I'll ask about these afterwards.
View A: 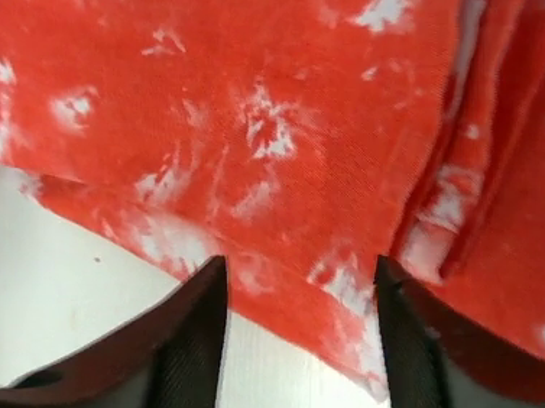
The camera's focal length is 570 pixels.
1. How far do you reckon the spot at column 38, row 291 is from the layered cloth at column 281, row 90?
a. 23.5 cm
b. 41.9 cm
a
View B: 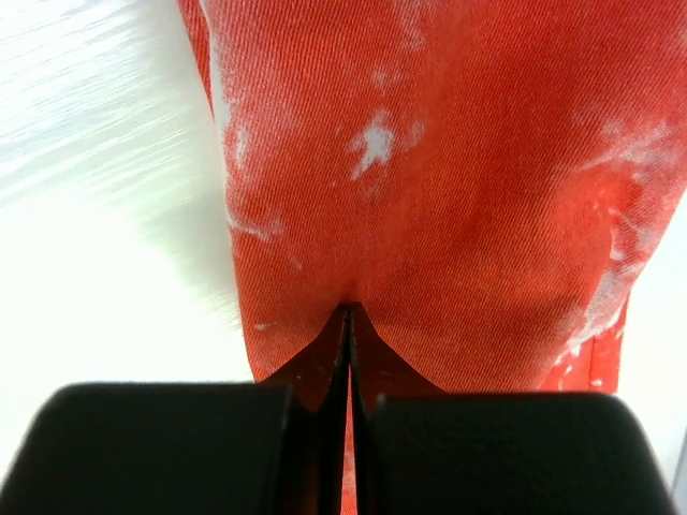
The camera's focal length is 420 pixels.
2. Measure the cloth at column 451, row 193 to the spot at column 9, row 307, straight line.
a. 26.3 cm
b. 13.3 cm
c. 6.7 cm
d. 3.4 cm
b
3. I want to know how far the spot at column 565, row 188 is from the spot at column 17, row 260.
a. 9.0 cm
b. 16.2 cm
b
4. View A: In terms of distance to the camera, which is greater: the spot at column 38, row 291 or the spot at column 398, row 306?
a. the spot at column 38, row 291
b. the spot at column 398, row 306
a
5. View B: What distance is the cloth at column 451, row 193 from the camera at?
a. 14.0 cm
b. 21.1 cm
a
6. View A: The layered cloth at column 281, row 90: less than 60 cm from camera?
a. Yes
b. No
a
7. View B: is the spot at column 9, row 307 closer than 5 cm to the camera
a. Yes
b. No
b
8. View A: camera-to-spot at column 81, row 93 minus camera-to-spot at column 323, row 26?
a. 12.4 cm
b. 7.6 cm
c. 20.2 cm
b
